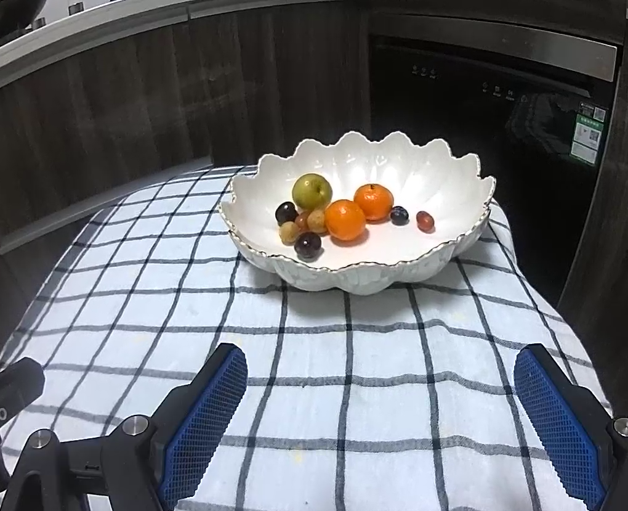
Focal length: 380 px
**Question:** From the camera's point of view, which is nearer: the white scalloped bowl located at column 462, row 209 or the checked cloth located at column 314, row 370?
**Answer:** checked cloth

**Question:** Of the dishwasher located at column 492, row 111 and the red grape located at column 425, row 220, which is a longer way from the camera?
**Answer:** dishwasher

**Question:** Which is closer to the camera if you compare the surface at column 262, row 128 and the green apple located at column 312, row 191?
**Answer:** green apple located at column 312, row 191

